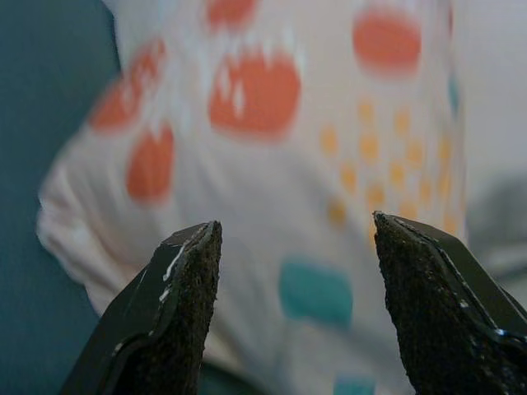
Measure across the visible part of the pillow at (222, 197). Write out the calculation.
Real size ≈ 32.4 cm
Edges: (40, 197), (463, 197)
Apparent size = 463 - 40 = 423 px
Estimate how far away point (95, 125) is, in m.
0.27
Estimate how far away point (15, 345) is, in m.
0.21
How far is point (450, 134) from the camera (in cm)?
22.4
